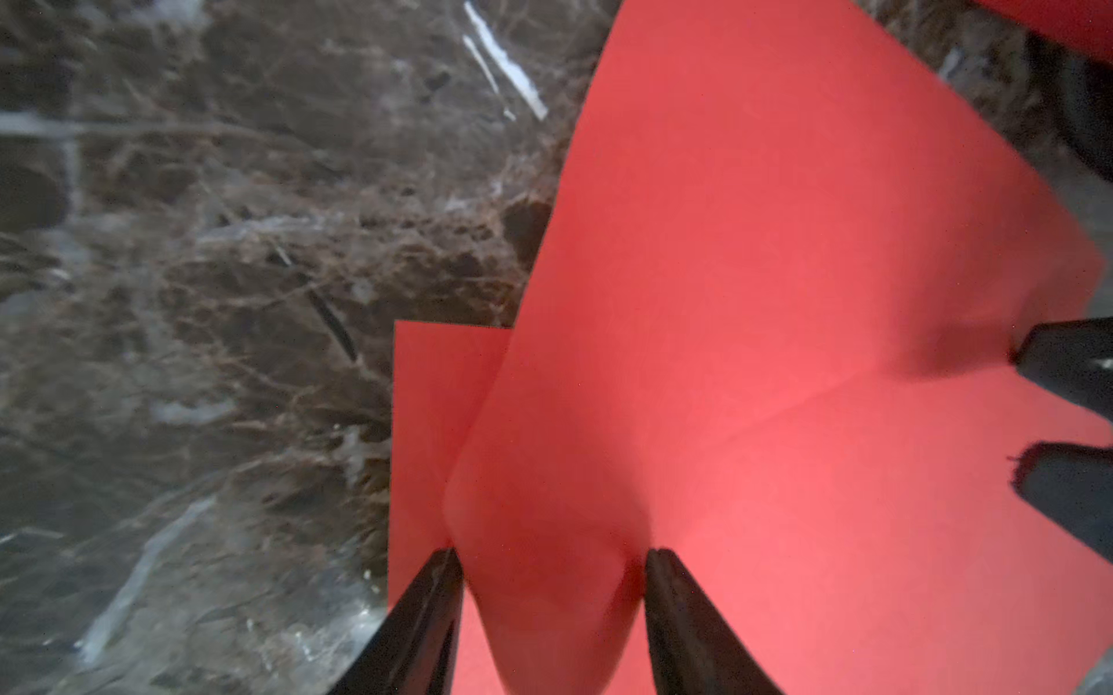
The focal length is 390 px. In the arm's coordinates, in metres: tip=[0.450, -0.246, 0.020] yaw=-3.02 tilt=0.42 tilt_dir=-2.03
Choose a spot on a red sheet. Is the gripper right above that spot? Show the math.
Red sheet: pixel (755, 397)
Where the gripper would land: (547, 552)
Offset right in the picture: about 0.055 m
Offset up in the picture: about 0.037 m
Picture right, in the arm's axes = (cos(yaw), sin(yaw)) = (cos(-3.02), sin(-3.02)) = (-0.993, -0.121)
Picture up, in the arm's axes = (-sin(yaw), cos(yaw)) = (0.121, -0.993)
Move = offset right * picture right + offset up * picture up = 0.055 * (-0.993, -0.121) + 0.037 * (0.121, -0.993) = (-0.050, -0.043) m
Target = tip + move = (0.450, -0.246) + (-0.050, -0.043) = (0.400, -0.289) m
Length of the move = sqrt((-0.050)^2 + (-0.043)^2) = 0.066 m
Lined up (within 0.02 m)? 0.066 >= 0.02, so no
